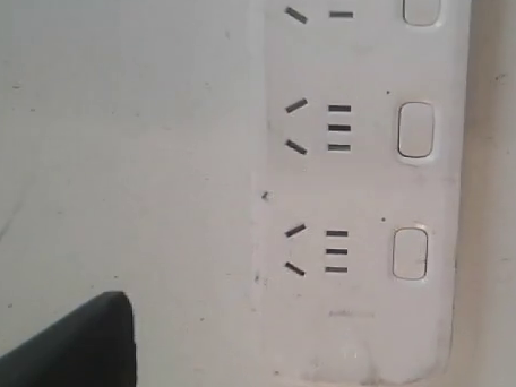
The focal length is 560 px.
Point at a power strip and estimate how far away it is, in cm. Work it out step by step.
Pixel: (361, 311)
Endpoints: (263, 157), (461, 166)
Size in the image = √((461 - 263)² + (166 - 157)²) = 198 px
Physical size ≈ 6.5 cm
Depth = focal length × physical size / size in the image = 560 × 6.5 / 198 = 18.4 cm
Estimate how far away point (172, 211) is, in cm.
21.9
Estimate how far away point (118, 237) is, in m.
0.222
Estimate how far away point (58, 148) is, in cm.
21.8
